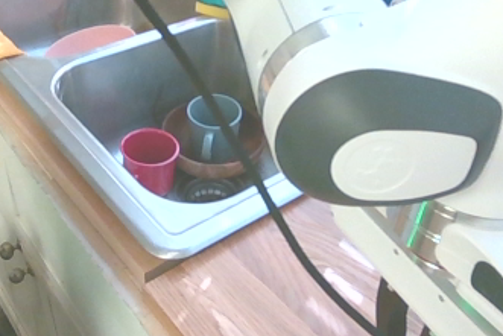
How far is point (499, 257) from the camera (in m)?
0.332
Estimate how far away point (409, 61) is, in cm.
28.2
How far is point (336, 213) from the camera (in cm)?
49.1
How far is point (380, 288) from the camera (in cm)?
47.0
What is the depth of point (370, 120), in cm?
27.6
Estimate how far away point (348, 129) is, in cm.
27.8
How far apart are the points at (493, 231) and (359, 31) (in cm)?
14.4
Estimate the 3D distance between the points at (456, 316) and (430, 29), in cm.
20.8
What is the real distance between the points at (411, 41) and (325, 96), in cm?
4.9
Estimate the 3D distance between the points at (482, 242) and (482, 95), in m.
0.100
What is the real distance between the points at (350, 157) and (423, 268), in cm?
16.8
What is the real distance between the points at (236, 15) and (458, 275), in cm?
20.7
